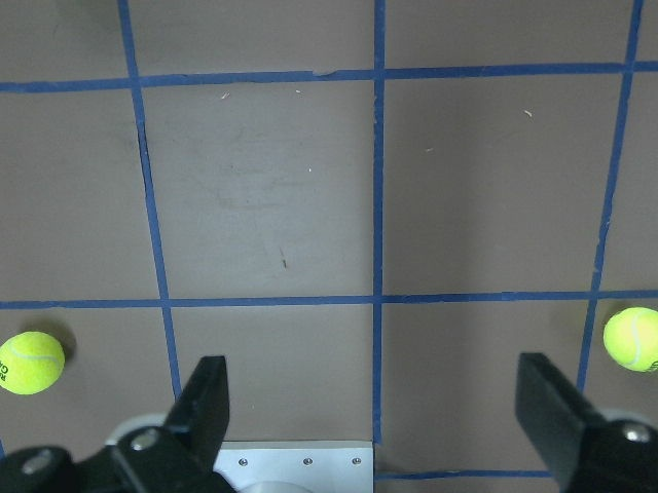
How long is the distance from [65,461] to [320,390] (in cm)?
50.8

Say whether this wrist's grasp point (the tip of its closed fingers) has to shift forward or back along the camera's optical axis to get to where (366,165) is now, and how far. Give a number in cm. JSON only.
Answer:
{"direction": "forward", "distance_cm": 33.9}

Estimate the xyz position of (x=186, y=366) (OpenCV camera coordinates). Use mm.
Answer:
(-181, 145, 576)

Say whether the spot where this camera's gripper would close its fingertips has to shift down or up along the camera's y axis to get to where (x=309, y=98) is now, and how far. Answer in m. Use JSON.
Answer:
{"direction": "up", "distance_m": 0.185}

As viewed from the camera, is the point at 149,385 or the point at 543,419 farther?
the point at 149,385

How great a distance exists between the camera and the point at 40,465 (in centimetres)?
9.1

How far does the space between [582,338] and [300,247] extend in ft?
1.120

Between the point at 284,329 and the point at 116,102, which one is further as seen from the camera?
the point at 284,329

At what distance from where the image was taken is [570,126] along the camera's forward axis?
1.580 ft

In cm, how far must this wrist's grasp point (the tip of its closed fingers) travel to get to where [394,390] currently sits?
44.8

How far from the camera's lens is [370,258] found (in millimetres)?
529

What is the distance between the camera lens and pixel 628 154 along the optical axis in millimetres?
489

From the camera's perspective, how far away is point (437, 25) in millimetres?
456

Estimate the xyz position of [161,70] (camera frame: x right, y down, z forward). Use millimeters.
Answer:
(-173, -172, 473)

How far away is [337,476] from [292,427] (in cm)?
8.5

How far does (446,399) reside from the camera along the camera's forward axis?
0.583 metres

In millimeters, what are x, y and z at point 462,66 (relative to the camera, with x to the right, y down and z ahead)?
(121, -174, 466)

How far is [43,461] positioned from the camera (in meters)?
0.092

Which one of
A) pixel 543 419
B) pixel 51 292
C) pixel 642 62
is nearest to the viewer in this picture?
pixel 543 419

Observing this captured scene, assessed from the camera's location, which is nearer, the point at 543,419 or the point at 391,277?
the point at 543,419

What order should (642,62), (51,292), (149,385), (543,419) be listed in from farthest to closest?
(149,385) → (51,292) → (642,62) → (543,419)

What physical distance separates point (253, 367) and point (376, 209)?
24.1 cm

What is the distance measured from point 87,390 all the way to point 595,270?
0.613m

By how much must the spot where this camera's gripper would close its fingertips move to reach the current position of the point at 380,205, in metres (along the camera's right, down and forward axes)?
(0.035, -0.080, 0.352)

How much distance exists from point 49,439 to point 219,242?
35.7cm

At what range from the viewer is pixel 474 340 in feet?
1.832

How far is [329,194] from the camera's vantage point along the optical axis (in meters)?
0.509
